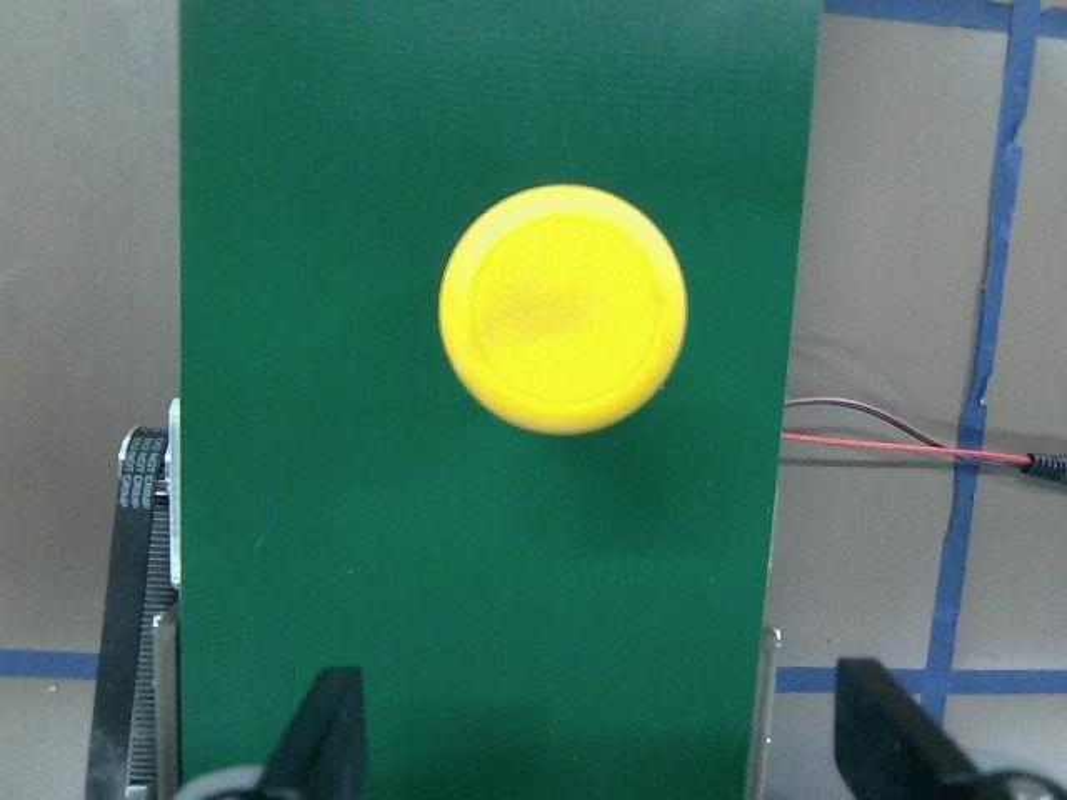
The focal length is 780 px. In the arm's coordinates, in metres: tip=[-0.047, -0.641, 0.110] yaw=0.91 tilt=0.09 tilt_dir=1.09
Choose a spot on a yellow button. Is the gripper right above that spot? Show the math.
Yellow button: pixel (564, 309)
Where the gripper would land: (569, 610)
Gap right in the picture ≈ -0.005 m
Gap up in the picture ≈ 0.076 m
Picture right, in the arm's axes = (cos(yaw), sin(yaw)) = (cos(0.91), sin(0.91)) = (0.614, 0.790)
Picture up, in the arm's axes = (-sin(yaw), cos(yaw)) = (-0.790, 0.614)
Move = gap right × picture right + gap up × picture up = -0.005 × (0.614, 0.790) + 0.076 × (-0.790, 0.614) = (-0.063, 0.043) m
Target = tip + move = (-0.047, -0.641) + (-0.063, 0.043) = (-0.110, -0.598) m
Distance to move = √((-0.063)² + 0.043²) = 0.076 m
Lined up (within 0.02 m)? 0.076 ≥ 0.02, so no
